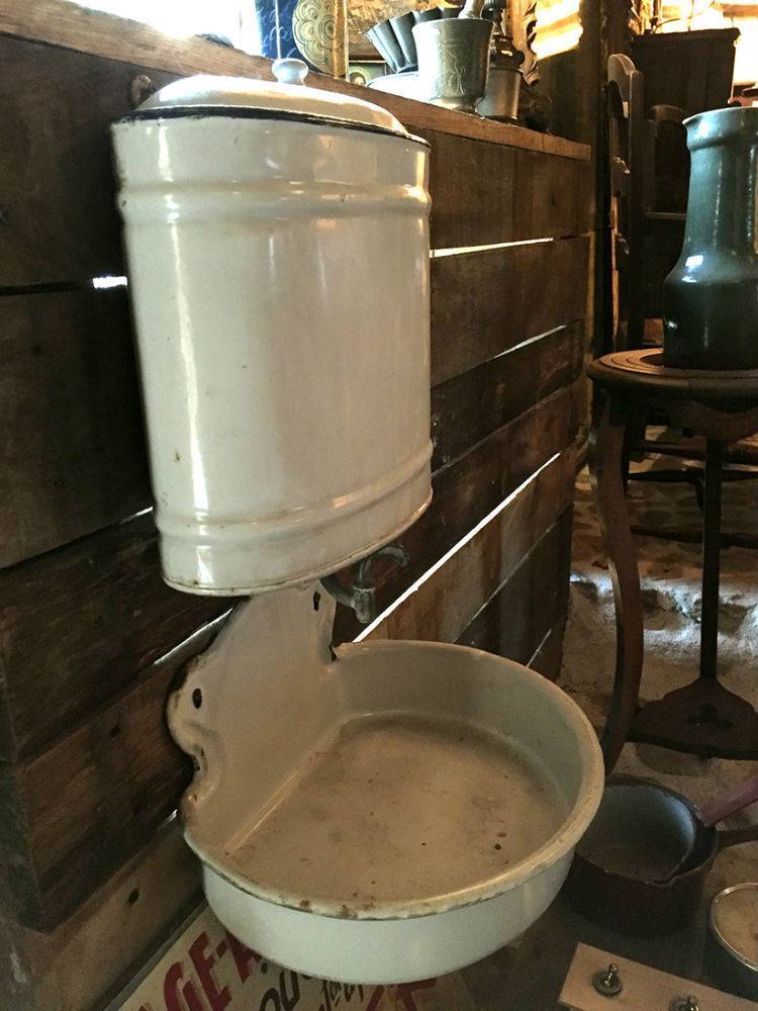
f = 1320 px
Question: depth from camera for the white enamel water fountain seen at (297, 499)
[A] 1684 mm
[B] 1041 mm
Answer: B

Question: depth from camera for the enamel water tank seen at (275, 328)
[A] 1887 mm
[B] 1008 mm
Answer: B

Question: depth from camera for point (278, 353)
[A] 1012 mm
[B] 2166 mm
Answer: A

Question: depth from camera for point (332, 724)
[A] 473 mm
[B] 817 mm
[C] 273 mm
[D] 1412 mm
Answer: D

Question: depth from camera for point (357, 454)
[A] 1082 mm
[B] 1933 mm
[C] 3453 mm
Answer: A

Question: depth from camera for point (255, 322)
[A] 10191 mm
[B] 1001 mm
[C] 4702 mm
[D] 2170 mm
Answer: B

